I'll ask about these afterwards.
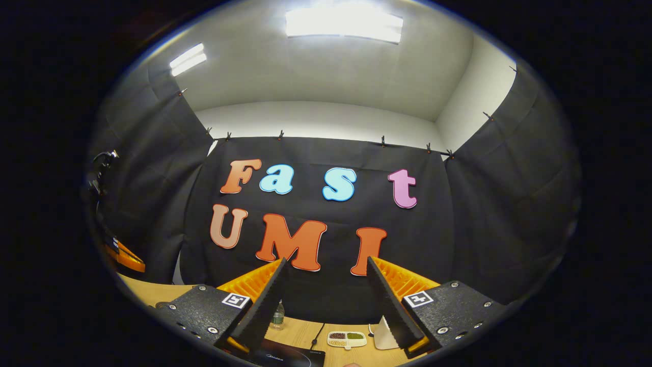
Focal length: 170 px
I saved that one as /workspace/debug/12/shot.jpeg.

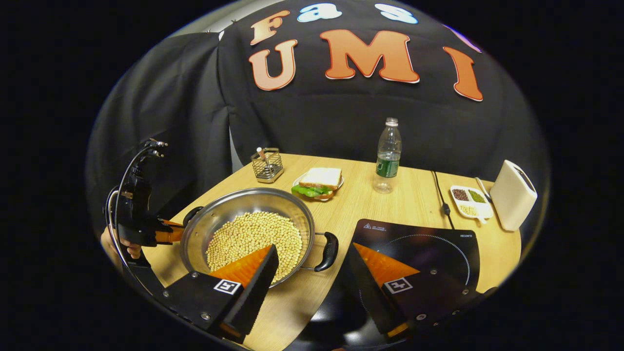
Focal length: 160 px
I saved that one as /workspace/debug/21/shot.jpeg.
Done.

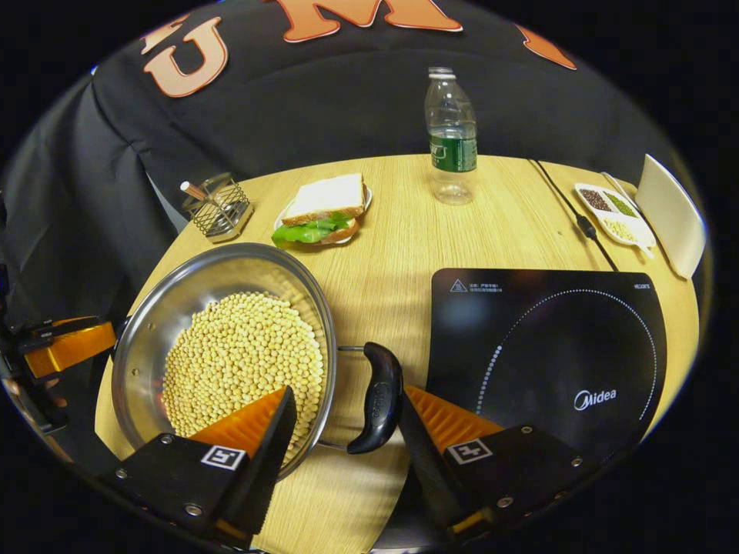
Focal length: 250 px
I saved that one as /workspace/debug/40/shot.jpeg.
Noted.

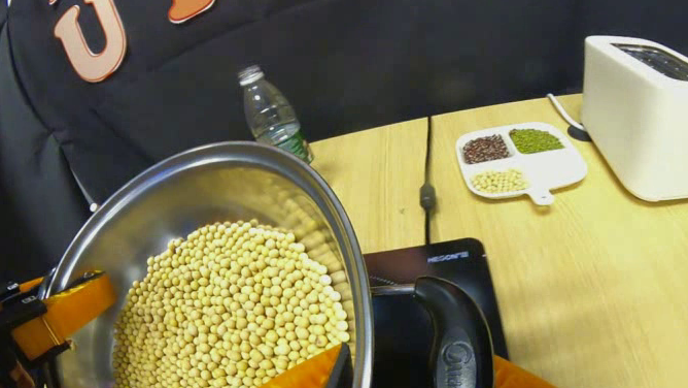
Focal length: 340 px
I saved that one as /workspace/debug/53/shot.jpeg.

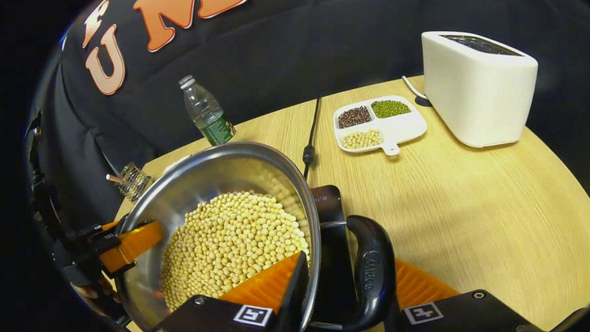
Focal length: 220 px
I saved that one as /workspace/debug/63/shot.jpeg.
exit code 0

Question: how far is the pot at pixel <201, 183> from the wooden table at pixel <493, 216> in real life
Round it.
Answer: ~35 centimeters

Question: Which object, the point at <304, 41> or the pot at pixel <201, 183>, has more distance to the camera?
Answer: the point at <304, 41>

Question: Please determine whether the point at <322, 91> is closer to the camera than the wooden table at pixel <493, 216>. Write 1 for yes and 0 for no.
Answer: 0

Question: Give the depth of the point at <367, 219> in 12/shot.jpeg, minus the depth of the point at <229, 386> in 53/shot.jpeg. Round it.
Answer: 60 centimeters

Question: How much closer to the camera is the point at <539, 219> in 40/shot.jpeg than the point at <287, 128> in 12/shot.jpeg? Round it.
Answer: 155 centimeters

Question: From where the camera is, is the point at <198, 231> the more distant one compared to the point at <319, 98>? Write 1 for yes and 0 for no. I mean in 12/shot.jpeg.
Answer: 0

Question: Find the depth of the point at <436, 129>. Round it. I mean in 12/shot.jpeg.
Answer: ~173 centimeters

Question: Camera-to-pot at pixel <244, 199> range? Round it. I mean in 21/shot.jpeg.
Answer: ~32 centimeters

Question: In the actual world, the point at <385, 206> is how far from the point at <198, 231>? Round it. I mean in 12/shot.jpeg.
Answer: ~108 centimeters

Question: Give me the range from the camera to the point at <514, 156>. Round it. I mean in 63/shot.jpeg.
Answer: ~20 centimeters

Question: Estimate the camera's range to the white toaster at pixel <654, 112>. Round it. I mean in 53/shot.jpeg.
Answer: ~18 centimeters

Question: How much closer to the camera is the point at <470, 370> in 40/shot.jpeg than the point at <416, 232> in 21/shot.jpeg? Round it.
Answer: 8 centimeters

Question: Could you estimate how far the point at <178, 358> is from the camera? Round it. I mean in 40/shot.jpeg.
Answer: ~19 centimeters

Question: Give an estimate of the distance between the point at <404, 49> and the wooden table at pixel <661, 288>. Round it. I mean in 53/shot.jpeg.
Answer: ~55 centimeters

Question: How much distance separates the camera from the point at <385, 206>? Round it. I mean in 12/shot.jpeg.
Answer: ~76 centimeters

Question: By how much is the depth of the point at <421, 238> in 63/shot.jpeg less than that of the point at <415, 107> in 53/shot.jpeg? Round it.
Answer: 43 centimeters

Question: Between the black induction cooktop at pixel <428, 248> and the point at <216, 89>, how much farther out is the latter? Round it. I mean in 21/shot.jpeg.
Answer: ~44 centimeters

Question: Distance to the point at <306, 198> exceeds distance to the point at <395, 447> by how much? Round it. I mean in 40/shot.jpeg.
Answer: ~15 centimeters

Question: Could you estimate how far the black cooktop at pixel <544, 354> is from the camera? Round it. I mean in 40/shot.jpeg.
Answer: ~13 centimeters

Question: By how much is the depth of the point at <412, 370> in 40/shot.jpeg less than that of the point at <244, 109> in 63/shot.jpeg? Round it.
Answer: 49 centimeters

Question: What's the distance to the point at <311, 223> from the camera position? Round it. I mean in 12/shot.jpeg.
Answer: ~75 centimeters

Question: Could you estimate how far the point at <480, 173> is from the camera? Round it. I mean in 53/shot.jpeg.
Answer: ~36 centimeters

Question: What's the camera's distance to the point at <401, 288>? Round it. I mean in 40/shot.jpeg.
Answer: ~22 centimeters

